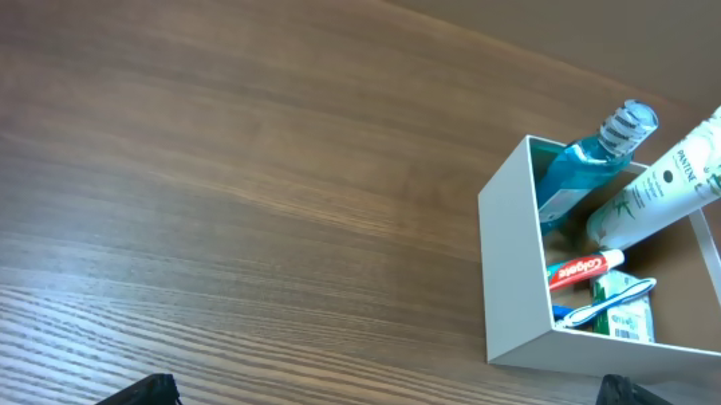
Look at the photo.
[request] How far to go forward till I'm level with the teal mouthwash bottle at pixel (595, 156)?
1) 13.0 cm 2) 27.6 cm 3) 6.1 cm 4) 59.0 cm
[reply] 2
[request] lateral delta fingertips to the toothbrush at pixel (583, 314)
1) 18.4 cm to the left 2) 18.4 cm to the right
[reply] 2
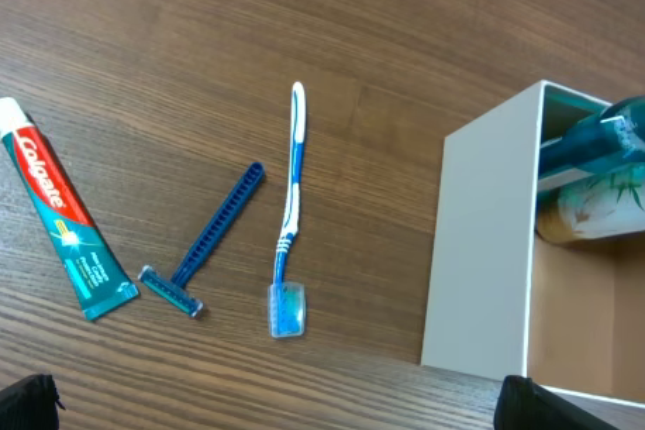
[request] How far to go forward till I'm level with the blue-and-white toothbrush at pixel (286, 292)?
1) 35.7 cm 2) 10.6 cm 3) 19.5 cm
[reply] 3
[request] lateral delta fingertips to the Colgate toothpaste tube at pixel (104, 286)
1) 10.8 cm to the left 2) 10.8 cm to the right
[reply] 1
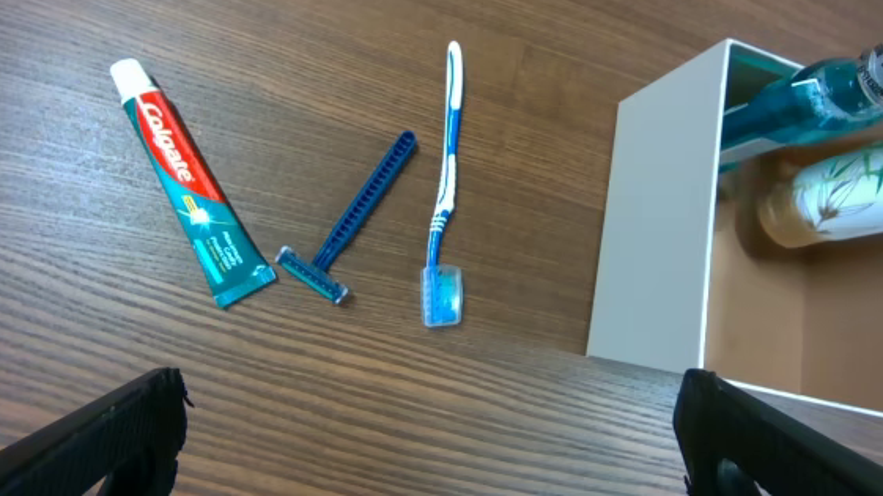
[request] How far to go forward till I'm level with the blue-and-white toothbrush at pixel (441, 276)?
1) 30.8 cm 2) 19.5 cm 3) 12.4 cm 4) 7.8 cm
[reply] 2
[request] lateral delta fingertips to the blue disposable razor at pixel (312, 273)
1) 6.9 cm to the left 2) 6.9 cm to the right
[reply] 1
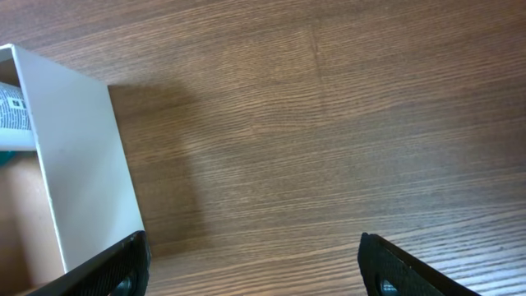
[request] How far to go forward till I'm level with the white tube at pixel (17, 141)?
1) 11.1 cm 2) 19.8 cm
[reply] 1
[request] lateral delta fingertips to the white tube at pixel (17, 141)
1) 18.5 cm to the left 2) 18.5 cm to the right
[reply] 1
